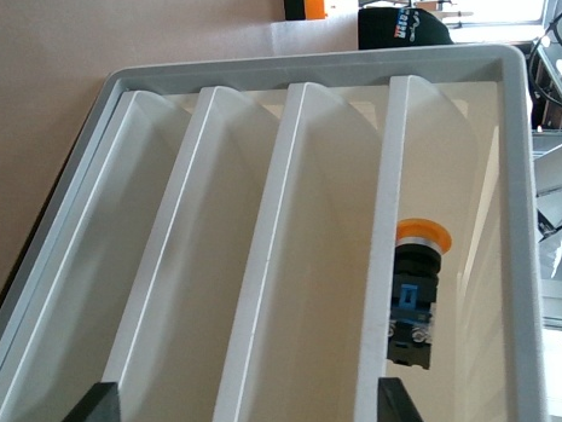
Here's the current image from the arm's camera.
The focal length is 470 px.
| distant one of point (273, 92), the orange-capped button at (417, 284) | point (273, 92) |
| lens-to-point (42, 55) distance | 29.6 cm |
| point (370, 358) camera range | 21.3 cm |
